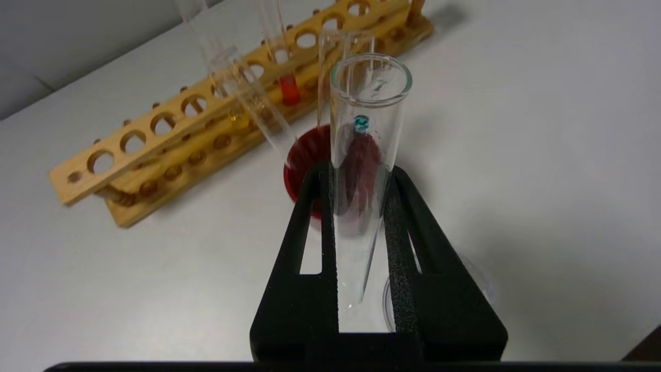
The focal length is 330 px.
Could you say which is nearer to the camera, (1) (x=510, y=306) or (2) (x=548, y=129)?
(1) (x=510, y=306)

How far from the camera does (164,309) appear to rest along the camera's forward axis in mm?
315

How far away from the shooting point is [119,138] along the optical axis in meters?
0.28

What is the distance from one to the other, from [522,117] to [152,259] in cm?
41.4

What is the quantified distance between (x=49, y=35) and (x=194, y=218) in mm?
269

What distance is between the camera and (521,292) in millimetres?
299

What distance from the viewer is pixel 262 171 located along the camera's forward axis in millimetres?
356

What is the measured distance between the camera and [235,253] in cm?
32.8

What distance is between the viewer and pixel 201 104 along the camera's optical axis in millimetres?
333

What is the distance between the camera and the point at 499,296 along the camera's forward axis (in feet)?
0.98

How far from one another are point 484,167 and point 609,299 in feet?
0.51

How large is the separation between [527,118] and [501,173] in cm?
7.4

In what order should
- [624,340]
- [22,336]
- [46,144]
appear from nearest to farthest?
[624,340]
[22,336]
[46,144]

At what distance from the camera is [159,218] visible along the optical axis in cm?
34.5

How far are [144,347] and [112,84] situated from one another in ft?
1.02

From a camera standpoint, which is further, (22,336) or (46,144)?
(46,144)

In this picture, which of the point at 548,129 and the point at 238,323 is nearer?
the point at 238,323

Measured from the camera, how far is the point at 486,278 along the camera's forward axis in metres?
0.30

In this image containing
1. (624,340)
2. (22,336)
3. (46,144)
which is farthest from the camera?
(46,144)

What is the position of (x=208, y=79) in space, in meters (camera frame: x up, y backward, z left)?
(0.091, -0.292, 0.104)

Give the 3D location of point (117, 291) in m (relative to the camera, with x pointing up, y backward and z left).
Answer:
(-0.106, -0.323, 0.206)

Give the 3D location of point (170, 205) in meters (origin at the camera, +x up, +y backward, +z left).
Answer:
(-0.024, -0.349, 0.165)

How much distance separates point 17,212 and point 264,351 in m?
0.44
